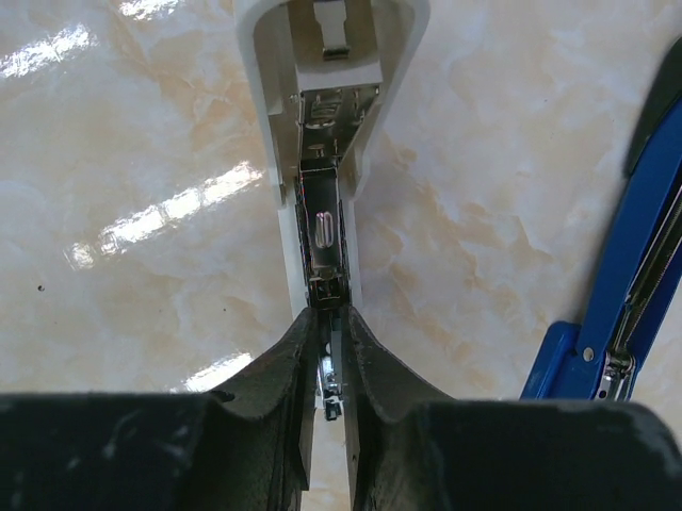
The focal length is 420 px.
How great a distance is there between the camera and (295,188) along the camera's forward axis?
0.444 feet

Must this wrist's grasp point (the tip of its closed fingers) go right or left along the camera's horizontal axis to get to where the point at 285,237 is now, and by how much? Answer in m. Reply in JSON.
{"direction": "left", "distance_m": 0.019}

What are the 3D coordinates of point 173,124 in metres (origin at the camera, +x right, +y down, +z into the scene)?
(-0.064, -0.052, 0.158)

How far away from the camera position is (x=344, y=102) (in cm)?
8.8

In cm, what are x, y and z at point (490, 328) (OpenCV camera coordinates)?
(7.0, 3.3, 19.5)

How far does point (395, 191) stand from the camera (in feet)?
0.574

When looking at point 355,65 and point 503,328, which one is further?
point 503,328

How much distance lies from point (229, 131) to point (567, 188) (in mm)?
147

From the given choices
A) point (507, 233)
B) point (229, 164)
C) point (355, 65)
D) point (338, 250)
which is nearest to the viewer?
point (355, 65)

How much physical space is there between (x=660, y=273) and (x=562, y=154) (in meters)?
0.063

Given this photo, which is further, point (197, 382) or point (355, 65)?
point (197, 382)

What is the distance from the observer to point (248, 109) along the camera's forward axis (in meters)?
0.160

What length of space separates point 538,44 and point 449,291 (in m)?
0.109

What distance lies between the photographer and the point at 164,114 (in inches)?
6.19

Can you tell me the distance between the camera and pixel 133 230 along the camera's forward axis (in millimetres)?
165

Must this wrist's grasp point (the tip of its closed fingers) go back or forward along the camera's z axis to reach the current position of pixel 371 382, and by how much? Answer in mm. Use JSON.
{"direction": "back", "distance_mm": 66}

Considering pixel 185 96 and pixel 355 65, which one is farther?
pixel 185 96

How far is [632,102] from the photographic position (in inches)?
7.05

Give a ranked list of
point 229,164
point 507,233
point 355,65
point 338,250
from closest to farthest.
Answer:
point 355,65 → point 338,250 → point 229,164 → point 507,233

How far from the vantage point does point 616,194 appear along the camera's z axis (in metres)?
0.188

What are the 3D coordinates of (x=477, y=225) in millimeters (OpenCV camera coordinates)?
(60, -15, 183)

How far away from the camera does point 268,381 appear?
0.082 meters

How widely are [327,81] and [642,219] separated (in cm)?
15.5

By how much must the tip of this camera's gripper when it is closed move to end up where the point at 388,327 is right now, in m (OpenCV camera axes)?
(0.025, 0.011, 0.040)

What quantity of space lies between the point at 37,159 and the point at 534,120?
0.650 feet

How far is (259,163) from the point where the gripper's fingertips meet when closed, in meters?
0.067

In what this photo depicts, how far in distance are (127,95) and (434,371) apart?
0.174m
